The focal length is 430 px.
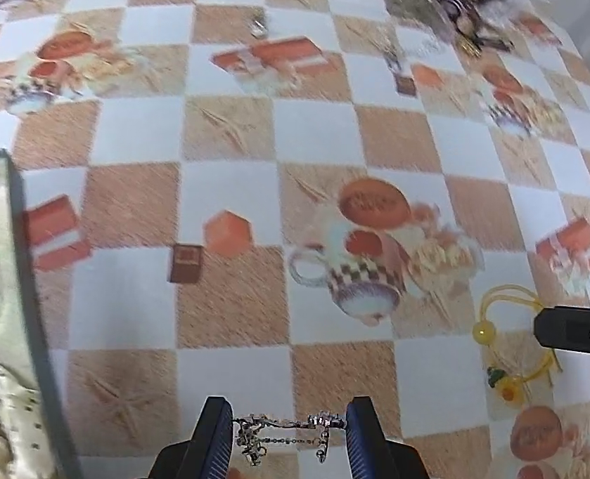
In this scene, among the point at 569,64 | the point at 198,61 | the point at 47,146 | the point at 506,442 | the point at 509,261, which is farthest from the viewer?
the point at 569,64

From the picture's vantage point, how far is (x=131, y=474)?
0.662 ft

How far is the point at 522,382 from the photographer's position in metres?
0.269

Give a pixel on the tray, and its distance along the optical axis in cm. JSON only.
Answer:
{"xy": [31, 267], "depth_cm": 23.7}

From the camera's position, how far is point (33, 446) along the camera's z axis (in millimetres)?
157

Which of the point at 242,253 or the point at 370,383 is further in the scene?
the point at 242,253

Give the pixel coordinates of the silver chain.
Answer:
(285, 433)

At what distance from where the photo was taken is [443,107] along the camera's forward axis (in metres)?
0.367

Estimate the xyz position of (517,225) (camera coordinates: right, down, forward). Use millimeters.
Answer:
(184, -16, 327)

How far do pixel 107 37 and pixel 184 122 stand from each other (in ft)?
0.433

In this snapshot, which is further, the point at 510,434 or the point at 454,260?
the point at 454,260

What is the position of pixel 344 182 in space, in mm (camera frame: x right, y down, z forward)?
(35, -41, 308)

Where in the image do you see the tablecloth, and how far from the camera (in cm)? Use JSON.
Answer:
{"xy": [342, 134], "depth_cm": 32.7}

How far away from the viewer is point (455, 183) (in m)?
0.330

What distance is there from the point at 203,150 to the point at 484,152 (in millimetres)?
238

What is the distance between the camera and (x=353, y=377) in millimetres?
249

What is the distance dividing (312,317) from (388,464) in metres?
0.177

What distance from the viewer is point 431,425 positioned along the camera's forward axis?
24.5 cm

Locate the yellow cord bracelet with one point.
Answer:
(509, 338)

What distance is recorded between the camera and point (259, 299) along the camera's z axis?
0.260 metres

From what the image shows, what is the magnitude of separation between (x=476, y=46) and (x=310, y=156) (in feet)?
0.904
